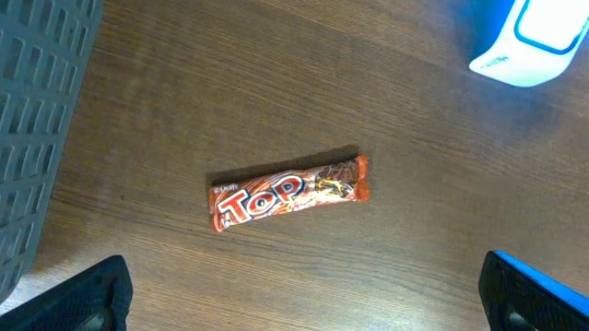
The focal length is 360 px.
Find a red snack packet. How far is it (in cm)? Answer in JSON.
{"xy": [277, 194], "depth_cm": 38.1}
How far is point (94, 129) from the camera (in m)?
0.368
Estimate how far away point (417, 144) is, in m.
0.423
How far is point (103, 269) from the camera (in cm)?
8.4
